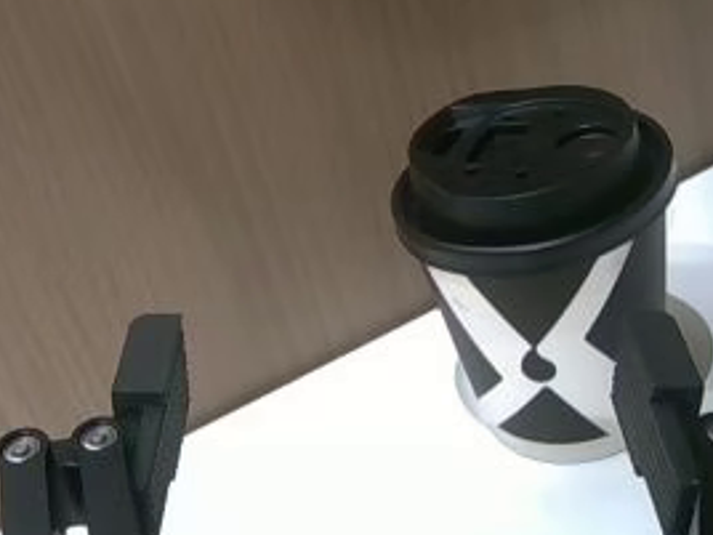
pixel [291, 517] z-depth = 37.7 cm
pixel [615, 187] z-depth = 30.3 cm
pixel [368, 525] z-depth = 36.4 cm
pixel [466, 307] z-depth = 32.7 cm
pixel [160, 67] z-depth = 36.8 cm
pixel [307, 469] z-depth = 39.6 cm
